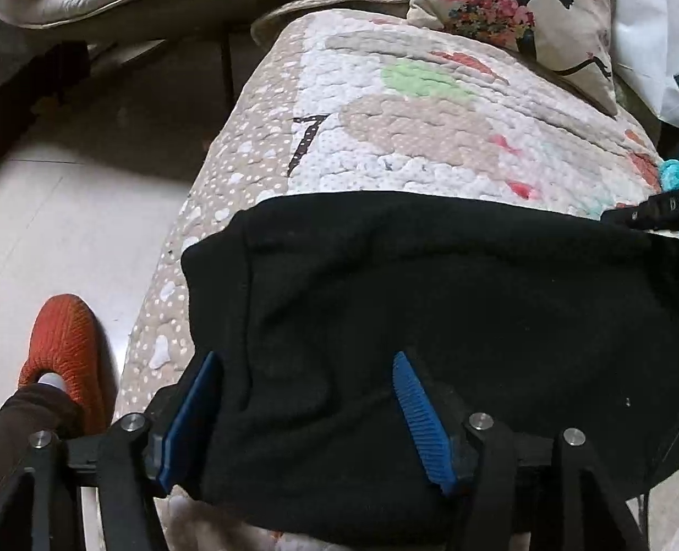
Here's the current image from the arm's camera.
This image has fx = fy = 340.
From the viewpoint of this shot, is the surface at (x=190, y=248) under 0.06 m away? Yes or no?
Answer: No.
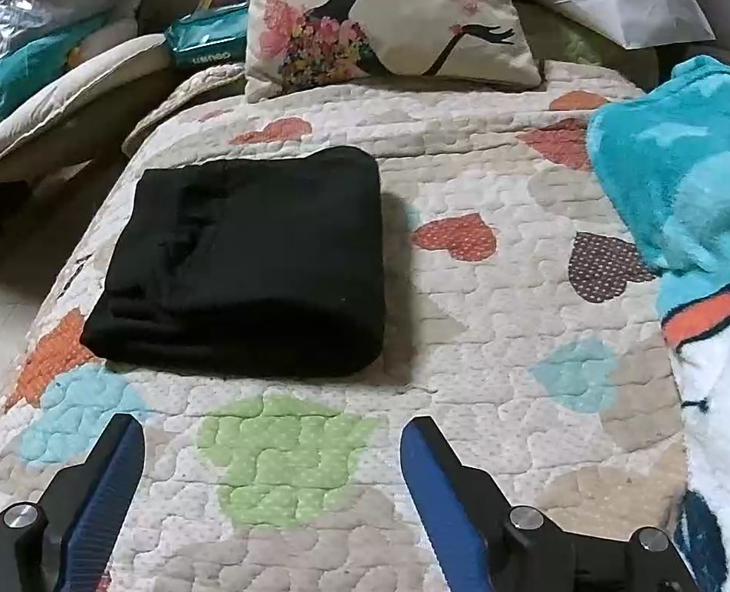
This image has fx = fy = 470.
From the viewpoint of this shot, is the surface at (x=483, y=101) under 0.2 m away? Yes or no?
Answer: No.
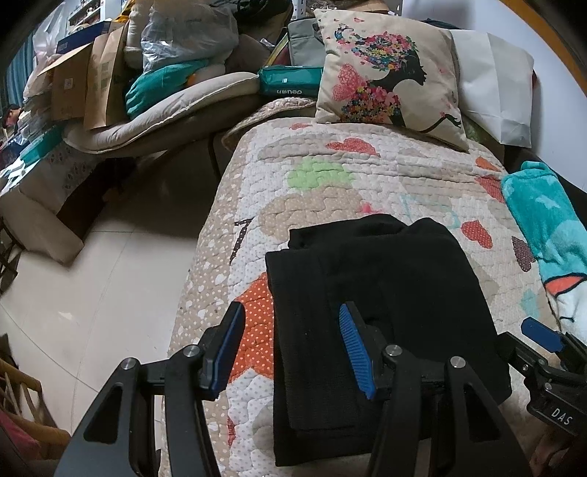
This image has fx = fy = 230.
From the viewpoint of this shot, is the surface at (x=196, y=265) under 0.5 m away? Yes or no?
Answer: Yes.
